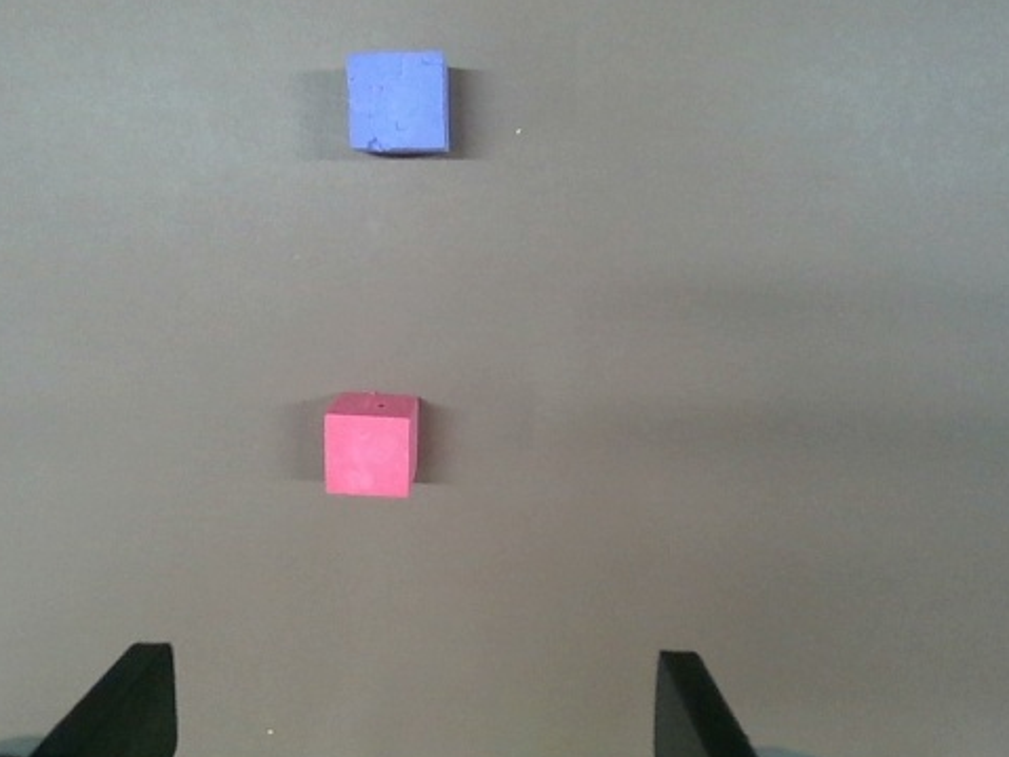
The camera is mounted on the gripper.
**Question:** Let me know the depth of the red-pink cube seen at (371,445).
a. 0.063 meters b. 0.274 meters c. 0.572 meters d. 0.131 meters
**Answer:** c

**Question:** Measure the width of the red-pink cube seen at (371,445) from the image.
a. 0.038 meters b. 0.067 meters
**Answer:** b

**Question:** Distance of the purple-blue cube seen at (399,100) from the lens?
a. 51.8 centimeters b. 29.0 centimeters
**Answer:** a

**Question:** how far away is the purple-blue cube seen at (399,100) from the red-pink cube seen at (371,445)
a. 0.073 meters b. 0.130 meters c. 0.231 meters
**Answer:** c

